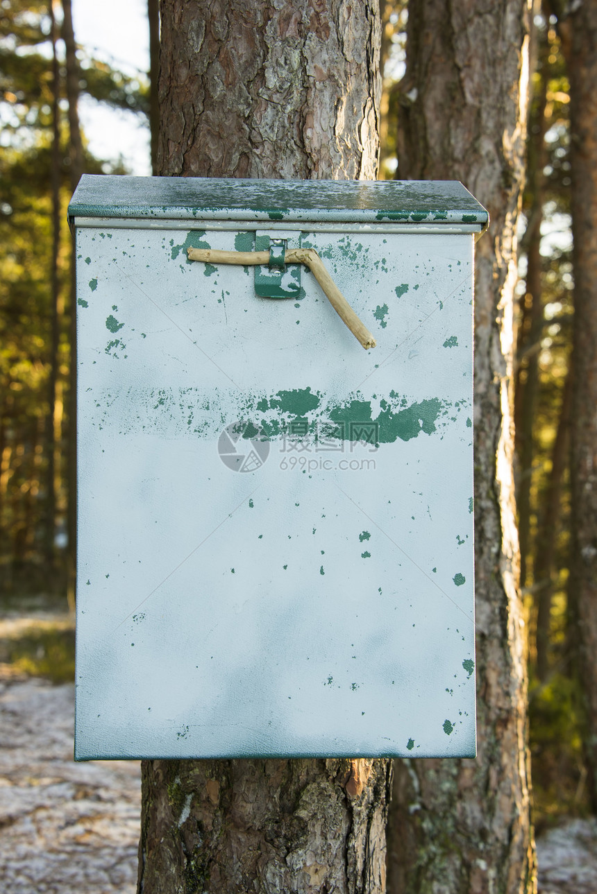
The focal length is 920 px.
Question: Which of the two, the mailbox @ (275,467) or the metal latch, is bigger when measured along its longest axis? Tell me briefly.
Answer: That's the mailbox.

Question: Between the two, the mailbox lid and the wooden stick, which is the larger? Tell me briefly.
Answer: the mailbox lid

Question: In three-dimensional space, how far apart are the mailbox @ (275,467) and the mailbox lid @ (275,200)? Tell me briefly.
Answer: About 7.1 inches.

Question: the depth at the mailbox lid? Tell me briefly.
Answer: 24.6 inches.

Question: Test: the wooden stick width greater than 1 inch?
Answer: no

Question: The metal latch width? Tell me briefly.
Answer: About 1.2 inches.

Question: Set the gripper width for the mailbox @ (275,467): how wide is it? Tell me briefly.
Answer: 10.4 inches or so.

